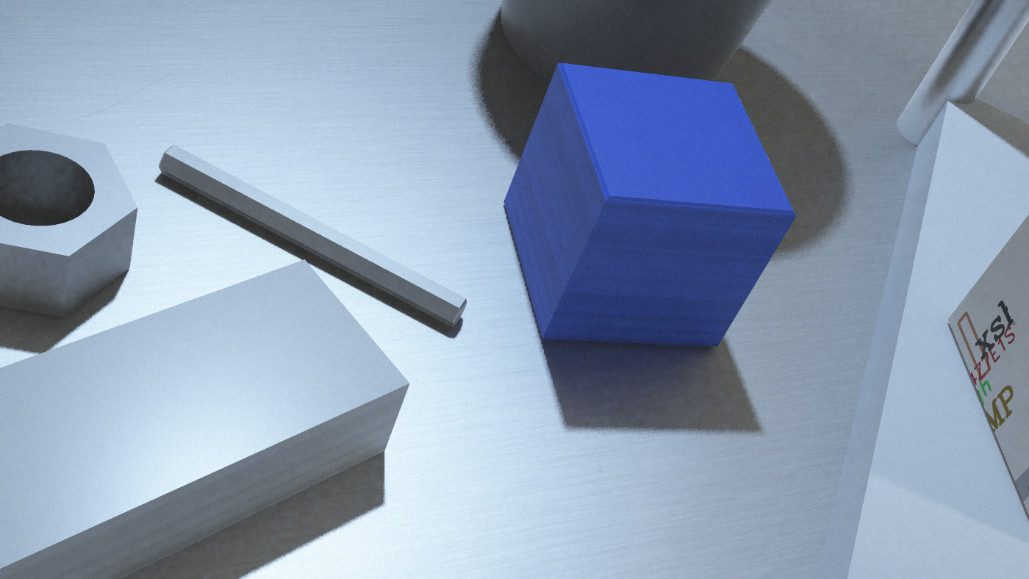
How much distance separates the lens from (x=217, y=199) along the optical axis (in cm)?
28.1

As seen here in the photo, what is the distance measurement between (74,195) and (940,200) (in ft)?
0.680

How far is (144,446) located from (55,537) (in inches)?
0.84

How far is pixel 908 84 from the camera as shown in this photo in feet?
1.330

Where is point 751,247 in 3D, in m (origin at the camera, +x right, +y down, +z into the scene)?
(0.049, -0.009, 0.274)

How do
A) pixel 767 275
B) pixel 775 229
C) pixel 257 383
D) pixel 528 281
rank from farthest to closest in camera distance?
pixel 767 275
pixel 528 281
pixel 775 229
pixel 257 383

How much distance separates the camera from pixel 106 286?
0.259 m

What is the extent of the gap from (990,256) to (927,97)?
2.69 inches

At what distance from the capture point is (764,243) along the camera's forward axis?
0.274 m

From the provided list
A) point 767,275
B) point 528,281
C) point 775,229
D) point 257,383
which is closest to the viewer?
point 257,383

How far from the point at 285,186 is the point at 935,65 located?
0.624 ft

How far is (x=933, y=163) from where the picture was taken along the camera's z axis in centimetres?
34.7

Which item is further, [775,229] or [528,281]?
[528,281]

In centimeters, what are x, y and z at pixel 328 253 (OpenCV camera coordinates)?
(-3.9, -0.7, 27.8)

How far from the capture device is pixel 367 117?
318 millimetres

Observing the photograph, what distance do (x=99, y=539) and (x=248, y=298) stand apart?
54 millimetres

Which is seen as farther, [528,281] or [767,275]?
[767,275]

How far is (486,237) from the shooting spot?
0.987ft

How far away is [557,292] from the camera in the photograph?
27.6 centimetres

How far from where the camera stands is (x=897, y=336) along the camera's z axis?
0.960 ft

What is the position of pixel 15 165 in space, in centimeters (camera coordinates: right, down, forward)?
(-9.6, -2.4, 25.5)
